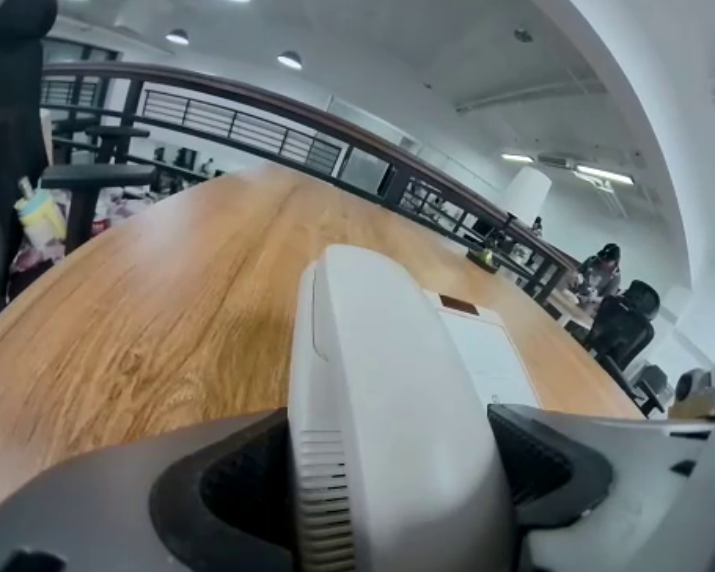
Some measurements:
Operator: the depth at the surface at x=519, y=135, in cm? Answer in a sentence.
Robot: In this image, the depth of the surface at x=519, y=135 is roughly 419.9 centimeters.
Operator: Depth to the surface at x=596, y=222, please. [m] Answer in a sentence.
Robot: From the lens, the surface at x=596, y=222 is about 3.476 meters away.
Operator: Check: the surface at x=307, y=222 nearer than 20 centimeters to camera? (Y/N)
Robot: N
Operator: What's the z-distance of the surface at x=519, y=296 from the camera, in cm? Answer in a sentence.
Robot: The surface at x=519, y=296 lies at roughly 64.7 centimeters from the camera.
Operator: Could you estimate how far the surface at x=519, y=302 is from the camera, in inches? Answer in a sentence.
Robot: From the lens, the surface at x=519, y=302 is about 22.5 inches away.
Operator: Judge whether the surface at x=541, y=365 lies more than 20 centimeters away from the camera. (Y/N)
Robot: Y
